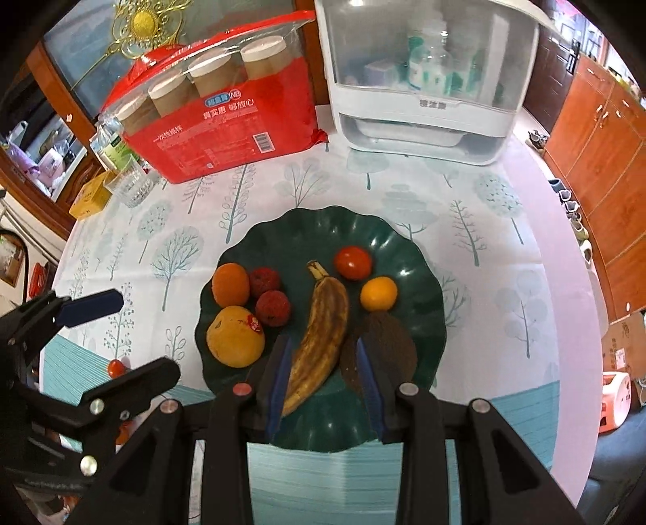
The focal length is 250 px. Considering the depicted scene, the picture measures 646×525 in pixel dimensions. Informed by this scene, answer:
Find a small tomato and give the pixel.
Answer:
(116, 368)

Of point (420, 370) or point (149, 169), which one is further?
point (149, 169)

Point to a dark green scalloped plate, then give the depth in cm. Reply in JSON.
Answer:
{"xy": [403, 242], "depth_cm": 23.2}

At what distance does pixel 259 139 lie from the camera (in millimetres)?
303

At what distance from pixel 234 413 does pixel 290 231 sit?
219mm

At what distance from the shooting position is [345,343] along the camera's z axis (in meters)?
0.19

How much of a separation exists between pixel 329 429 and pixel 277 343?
0.409 feet

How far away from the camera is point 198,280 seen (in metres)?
0.28

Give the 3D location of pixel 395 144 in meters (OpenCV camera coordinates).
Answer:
(0.102, -0.191, 0.307)

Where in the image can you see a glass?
(131, 186)

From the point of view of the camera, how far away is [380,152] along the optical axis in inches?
12.58

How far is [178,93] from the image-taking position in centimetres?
20.5

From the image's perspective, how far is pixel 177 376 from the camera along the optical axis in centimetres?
9.8

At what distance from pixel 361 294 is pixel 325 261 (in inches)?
2.24

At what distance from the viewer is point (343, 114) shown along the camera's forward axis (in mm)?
261

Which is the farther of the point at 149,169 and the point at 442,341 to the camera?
the point at 149,169

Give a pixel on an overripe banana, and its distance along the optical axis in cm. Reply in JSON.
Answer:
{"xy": [323, 327], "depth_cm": 19.6}

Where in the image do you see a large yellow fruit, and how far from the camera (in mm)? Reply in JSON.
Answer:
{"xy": [235, 336], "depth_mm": 192}

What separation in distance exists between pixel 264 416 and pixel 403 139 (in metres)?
0.35

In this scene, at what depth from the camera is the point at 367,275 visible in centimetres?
23.1

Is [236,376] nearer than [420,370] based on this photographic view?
No

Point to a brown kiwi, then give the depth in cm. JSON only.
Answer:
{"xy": [389, 343], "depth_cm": 17.0}

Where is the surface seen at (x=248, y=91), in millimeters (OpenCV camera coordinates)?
(-90, -222, 222)
